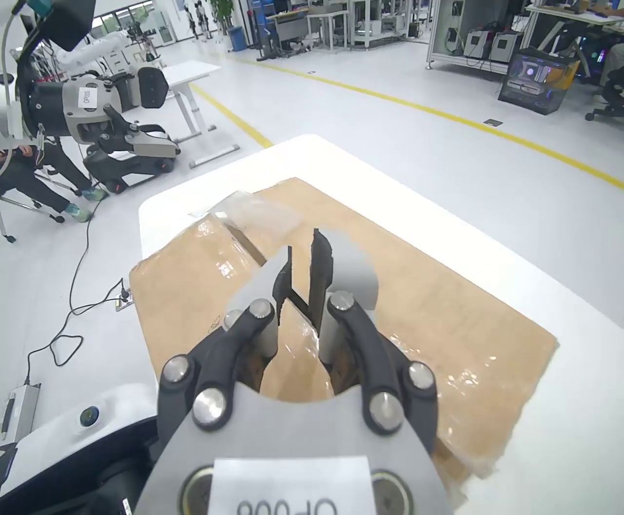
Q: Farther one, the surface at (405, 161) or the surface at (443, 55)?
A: the surface at (443, 55)
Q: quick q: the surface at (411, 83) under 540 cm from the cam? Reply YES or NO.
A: YES
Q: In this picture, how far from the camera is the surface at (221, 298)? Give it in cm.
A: 21 cm
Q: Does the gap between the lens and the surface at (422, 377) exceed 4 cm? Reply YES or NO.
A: YES
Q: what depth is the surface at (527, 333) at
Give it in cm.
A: 15 cm
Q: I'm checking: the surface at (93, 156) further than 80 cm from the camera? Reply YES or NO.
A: YES
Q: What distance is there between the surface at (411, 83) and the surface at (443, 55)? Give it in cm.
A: 56 cm
